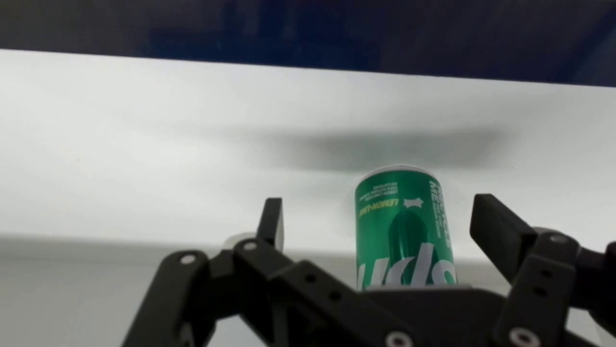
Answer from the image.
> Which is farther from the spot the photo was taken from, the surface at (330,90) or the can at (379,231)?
can at (379,231)
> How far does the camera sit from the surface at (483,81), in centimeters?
16.8
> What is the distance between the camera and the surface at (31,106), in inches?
7.5
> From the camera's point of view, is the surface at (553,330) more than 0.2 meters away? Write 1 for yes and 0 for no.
0
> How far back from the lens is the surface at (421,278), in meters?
0.192
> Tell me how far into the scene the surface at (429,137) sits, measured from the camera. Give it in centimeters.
20.1
